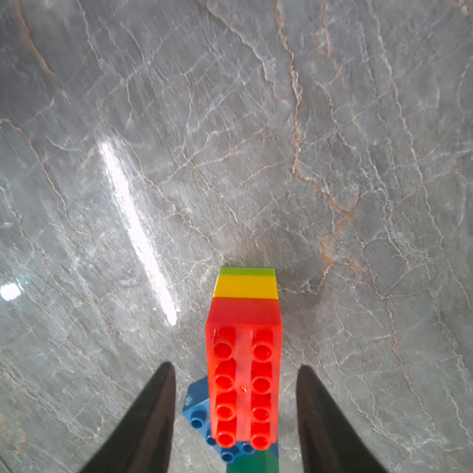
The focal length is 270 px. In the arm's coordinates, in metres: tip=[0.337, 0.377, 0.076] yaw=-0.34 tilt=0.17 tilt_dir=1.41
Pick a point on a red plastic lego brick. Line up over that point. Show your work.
Red plastic lego brick: at (243, 327)
Where the gripper would land: (235, 348)
Error right in the picture ≈ 0.003 m
Error up in the picture ≈ 0.009 m
Picture right, in the arm's axes = (cos(yaw), sin(yaw)) = (cos(-0.34), sin(-0.34)) = (0.943, -0.333)
Picture up, in the arm's axes = (-sin(yaw), cos(yaw)) = (0.333, 0.943)
Move = error right · picture right + error up · picture up = 0.003 · (0.943, -0.333) + 0.009 · (0.333, 0.943) = (0.006, 0.007) m
New position = tip + move = (0.337, 0.377) + (0.006, 0.007) = (0.343, 0.384) m
Distance to move = √(0.006² + 0.007²) = 0.009 m
Lined up before the move (within 0.02 m)? 0.009 < 0.02, so yes
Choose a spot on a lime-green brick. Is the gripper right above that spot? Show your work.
Lime-green brick: at (235, 271)
Where the gripper would land: (235, 348)
Error right in the picture ≈ -0.001 m
Error up in the picture ≈ 0.012 m
Picture right, in the arm's axes = (cos(yaw), sin(yaw)) = (cos(-0.34), sin(-0.34)) = (0.943, -0.333)
Picture up, in the arm's axes = (-sin(yaw), cos(yaw)) = (0.333, 0.943)
Move = error right · picture right + error up · picture up = -0.001 · (0.943, -0.333) + 0.012 · (0.333, 0.943) = (0.003, 0.012) m
New position = tip + move = (0.337, 0.377) + (0.003, 0.012) = (0.340, 0.389) m
Distance to move = √(0.003² + 0.012²) = 0.012 m
Lined up (within 0.02 m)? 0.012 < 0.02, so yes
